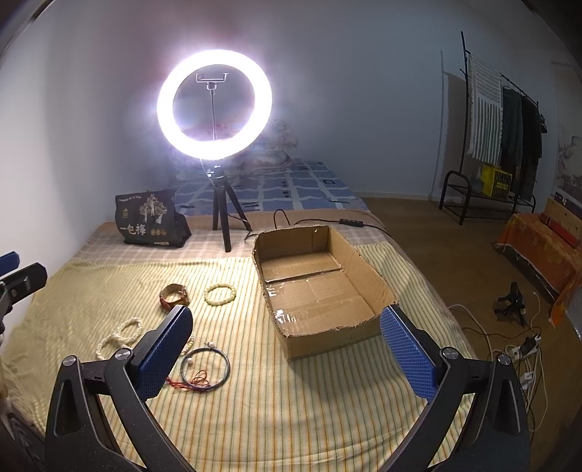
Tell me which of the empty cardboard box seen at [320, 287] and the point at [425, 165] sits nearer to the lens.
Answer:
Depth-wise, of the empty cardboard box seen at [320, 287] and the point at [425, 165], the nearer is the empty cardboard box seen at [320, 287].
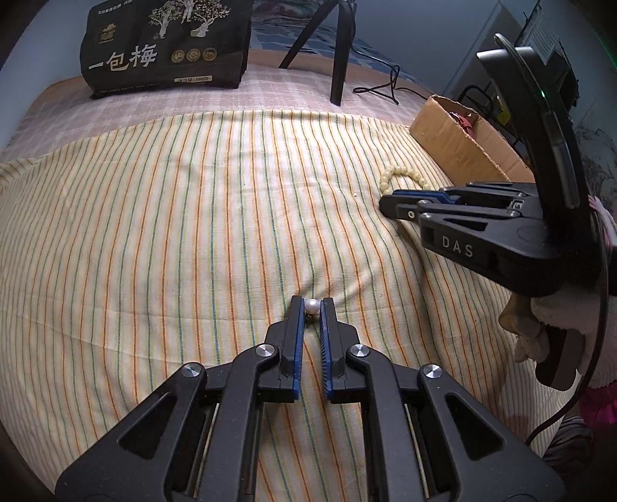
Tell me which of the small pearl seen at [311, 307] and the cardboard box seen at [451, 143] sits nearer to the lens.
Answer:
Depth-wise, of the small pearl seen at [311, 307] and the cardboard box seen at [451, 143], the nearer is the small pearl.
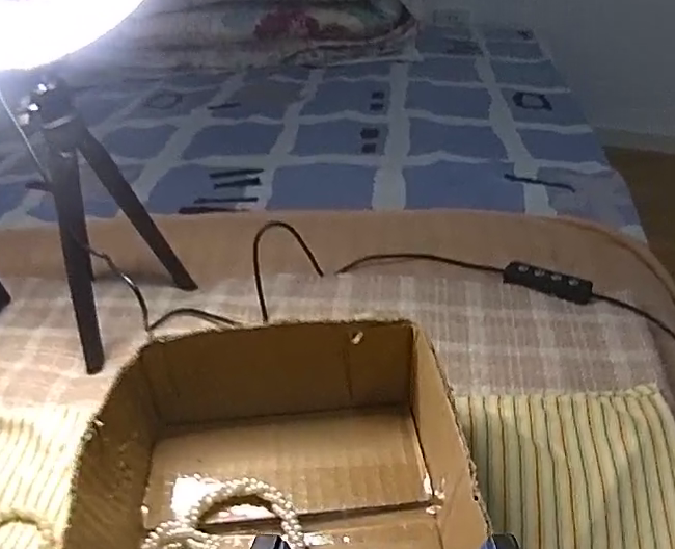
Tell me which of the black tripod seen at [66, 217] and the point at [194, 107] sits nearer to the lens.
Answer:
Depth-wise, of the black tripod seen at [66, 217] and the point at [194, 107], the nearer is the black tripod seen at [66, 217].
